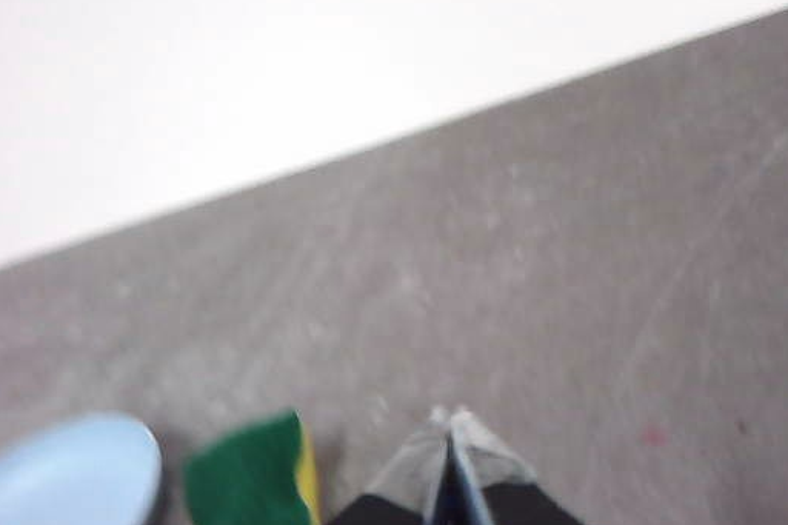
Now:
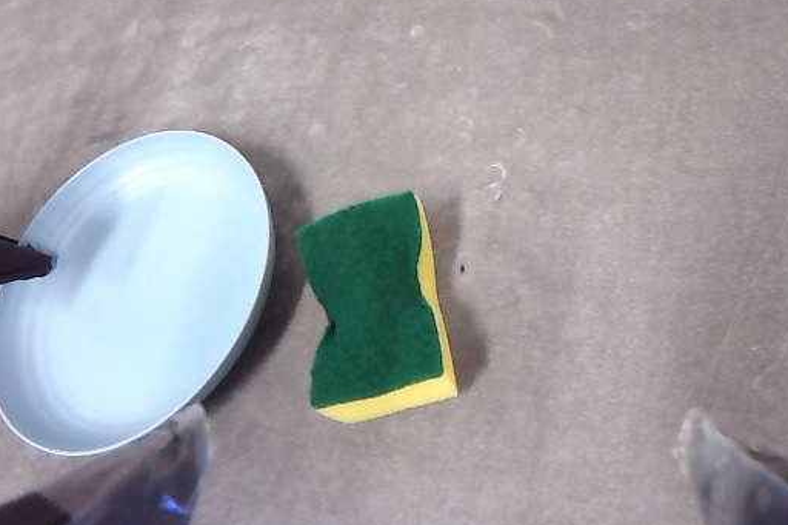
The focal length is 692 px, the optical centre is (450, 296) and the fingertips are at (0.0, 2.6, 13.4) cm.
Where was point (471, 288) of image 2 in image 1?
[348, 495]
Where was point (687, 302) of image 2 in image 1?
[548, 467]
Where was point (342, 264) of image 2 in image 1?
[222, 478]
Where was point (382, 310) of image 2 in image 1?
[256, 508]
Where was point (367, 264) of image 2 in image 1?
[245, 473]
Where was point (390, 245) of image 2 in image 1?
[270, 454]
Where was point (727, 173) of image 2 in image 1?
[567, 371]
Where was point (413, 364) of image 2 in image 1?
out of view
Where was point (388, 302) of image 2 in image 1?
[263, 500]
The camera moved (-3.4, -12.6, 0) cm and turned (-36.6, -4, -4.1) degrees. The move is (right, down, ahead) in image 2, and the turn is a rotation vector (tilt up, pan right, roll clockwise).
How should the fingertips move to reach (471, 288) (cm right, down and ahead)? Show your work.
In image 1: (348, 495)
Lens distortion: small
Corrected for the turn = (348, 495) rotated by (36.6, 4, 4.1) degrees = (399, 30)
Disparity in y = 30 − 288 = -258 px
Pixels from centre = 30 − 296 = -266 px
Depth = (focal length × move down − pixels from centre × move ahead) / disparity = (692 × (-12.6) − (-266) × 0) / (-258) = (-8719.2 − 0) / (-258) = -8719.2 / (-258) = 33.8 cm
Right of the camera = (x − centre x) × depth / focal length = (471 − 450) × 33.8 / 692 = 1.0 cm
Down from the camera = (y − centre y) × depth / focal length = (288 − 296) × 33.8 / 692 = -0.4 cm
Offset = (right, down, depth) − fingertips = (1.0, -0.4, 33.8) − (0.0, 2.6, 13.4) = (1.0, -3.0, 20.4) cm
Would closing now pinch that exact spot? no
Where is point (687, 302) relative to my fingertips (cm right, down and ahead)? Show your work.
In image 1: (548, 467)
Lens distortion: small
Corrected for the turn = (548, 467) rotated by (36.6, 4, 4.1) degrees = (609, 15)
Disparity in y = 15 − 302 = -287 px
Pixels from centre = 15 − 296 = -281 px
Depth = (focal length × move down − pixels from centre × move ahead) / disparity = (692 × (-12.6) − (-281) × 0) / (-287) = (-8719.2 − 0) / (-287) = -8719.2 / (-287) = 30.4 cm
Right of the camera = (x − centre x) × depth / focal length = (687 − 450) × 30.4 / 692 = 10.4 cm
Down from the camera = (y − centre y) × depth / focal length = (302 − 296) × 30.4 / 692 = 0.3 cm
Offset = (right, down, depth) − fingertips = (10.4, 0.3, 30.4) − (0.0, 2.6, 13.4) = (10.4, -2.3, 17.0) cm
Would closing now pinch that exact spot? no
